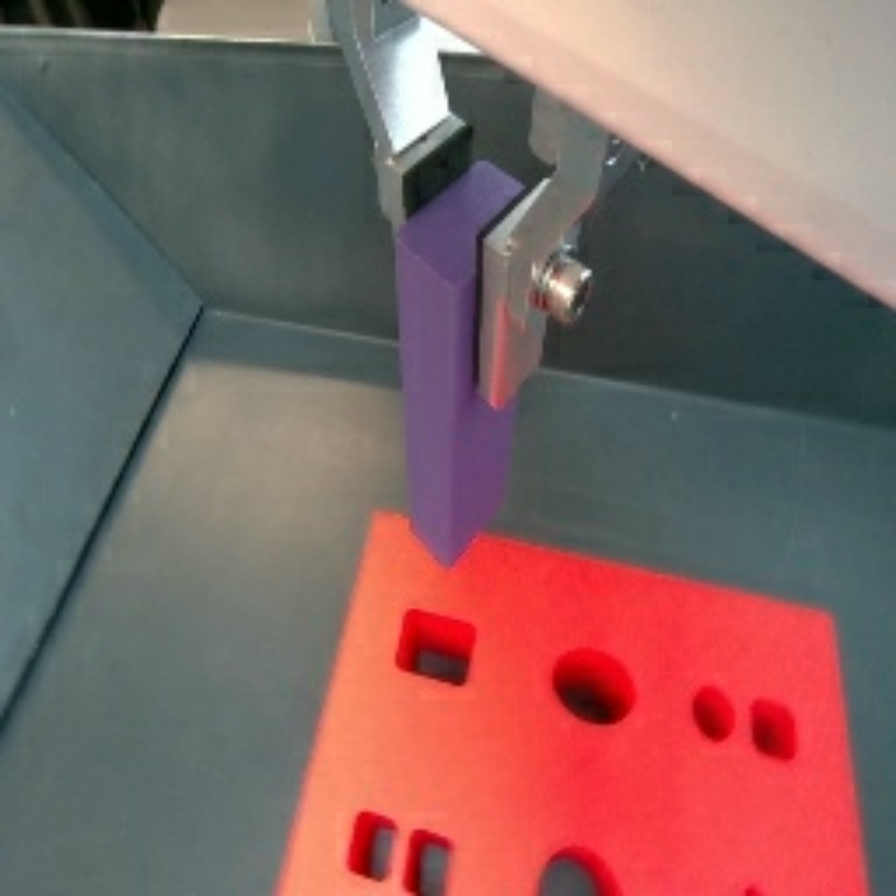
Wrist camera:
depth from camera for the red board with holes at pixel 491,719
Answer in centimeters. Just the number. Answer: 24.8
